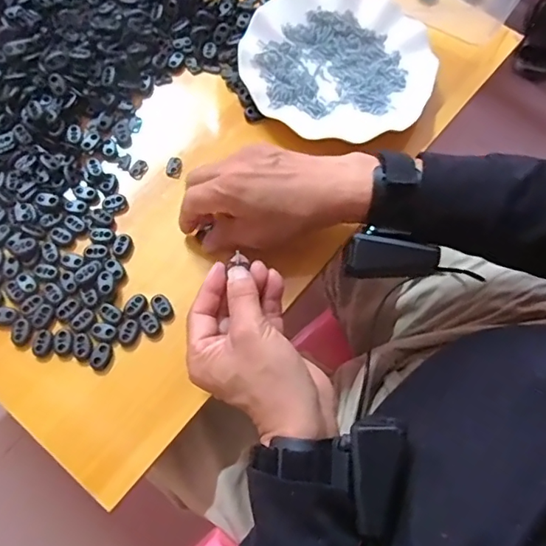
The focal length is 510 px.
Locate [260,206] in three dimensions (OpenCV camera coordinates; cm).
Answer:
(-1.0, -4.8, 37.7)

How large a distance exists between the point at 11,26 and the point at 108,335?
1.018 ft

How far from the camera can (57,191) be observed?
17.43 inches

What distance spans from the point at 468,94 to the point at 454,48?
0.05m

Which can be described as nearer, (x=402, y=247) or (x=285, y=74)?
(x=402, y=247)

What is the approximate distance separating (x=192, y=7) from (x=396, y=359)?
0.40 metres

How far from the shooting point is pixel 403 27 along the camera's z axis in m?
0.52

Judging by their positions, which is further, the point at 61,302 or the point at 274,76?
the point at 274,76

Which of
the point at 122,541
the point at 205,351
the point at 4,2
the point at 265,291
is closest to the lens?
the point at 205,351

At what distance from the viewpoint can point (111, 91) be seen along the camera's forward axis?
47.4cm

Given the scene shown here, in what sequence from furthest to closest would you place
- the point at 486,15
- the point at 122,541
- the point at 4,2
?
the point at 122,541, the point at 486,15, the point at 4,2

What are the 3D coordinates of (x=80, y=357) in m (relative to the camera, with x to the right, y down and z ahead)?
(-0.151, 0.067, 0.394)

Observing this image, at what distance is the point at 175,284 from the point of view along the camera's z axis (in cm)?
42.8

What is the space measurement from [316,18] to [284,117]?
0.13 meters

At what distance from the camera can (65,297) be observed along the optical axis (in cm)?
41.1

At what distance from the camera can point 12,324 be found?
402 mm

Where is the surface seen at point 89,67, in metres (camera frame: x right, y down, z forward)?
(-0.170, -0.190, 0.475)

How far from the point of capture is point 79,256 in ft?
1.40

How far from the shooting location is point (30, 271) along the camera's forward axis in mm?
418

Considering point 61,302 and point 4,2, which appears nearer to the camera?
point 61,302

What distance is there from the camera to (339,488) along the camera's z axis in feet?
1.02

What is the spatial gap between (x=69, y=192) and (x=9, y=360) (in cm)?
15.1

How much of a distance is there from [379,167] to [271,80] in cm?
17.2
